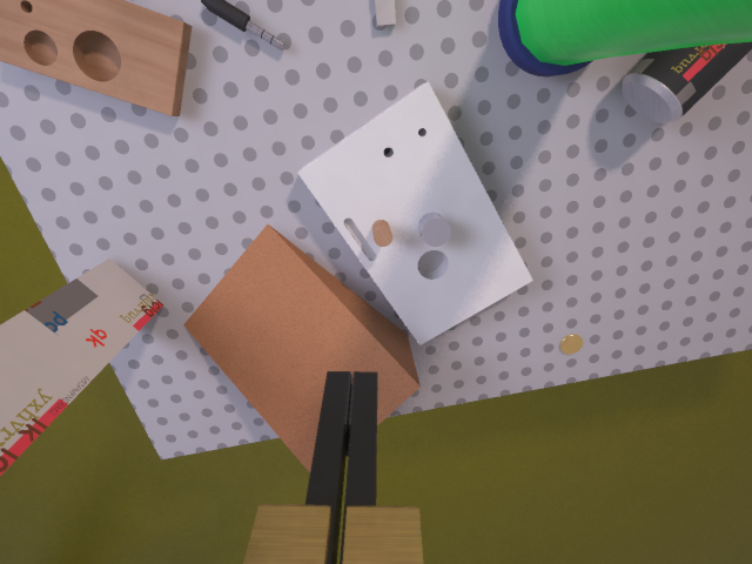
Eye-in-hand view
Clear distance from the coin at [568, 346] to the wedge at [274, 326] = 16.5 cm
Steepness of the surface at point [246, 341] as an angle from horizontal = 26 deg
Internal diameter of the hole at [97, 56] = 3.3 cm
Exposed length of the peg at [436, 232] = 2.1 cm
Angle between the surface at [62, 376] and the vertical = 0 deg
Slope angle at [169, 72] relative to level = 0 deg
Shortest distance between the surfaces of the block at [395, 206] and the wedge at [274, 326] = 0.9 cm
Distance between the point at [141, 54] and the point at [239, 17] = 7.6 cm
